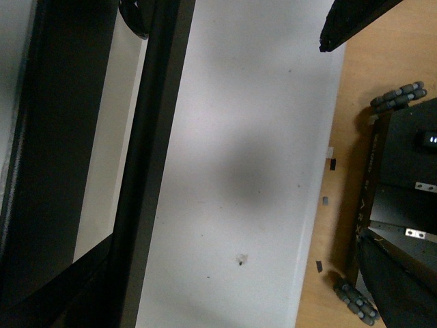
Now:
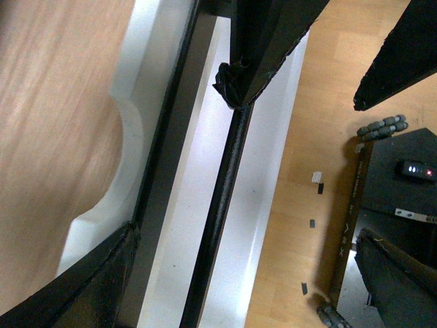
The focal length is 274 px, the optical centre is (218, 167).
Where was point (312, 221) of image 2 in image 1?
[325, 198]
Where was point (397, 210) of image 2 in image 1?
[417, 183]
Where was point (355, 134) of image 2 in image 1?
[368, 105]
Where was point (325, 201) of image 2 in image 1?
[338, 177]
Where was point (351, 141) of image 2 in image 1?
[364, 112]
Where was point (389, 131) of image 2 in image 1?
[406, 100]
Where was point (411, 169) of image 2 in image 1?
[432, 140]
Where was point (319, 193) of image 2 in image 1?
[332, 169]
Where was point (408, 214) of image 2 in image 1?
[429, 188]
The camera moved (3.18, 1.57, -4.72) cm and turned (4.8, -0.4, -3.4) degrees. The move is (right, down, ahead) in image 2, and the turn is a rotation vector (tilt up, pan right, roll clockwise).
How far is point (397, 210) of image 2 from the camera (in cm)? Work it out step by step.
Match in image 1: (417, 183)
Lens distortion: small
Without the rotation = (417, 183) rotated by (-4.8, 0.4, 3.4) degrees = (420, 218)
Disparity in x = 420 - 397 = 23 px
Pixels from centre = 420 - 218 = 202 px
Depth = (focal length * move right - pixels from centre * move ahead) / disparity = (274 * 3.18 - 202 * (-4.72)) / 23 = (871.32 - (-953.44)) / 23 = 1824.76 / 23 = 79.3 cm
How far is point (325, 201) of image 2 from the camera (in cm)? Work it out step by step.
Match in image 1: (338, 177)
Lens distortion: small
Without the rotation = (338, 177) rotated by (-4.8, 0.4, 3.4) degrees = (340, 207)
Disparity in x = 340 - 325 = 15 px
Pixels from centre = 340 - 218 = 122 px
Depth = (focal length * move right - pixels from centre * move ahead) / disparity = (274 * 3.18 - 122 * (-4.72)) / 15 = (871.32 - (-575.84)) / 15 = 1447.16 / 15 = 96.5 cm
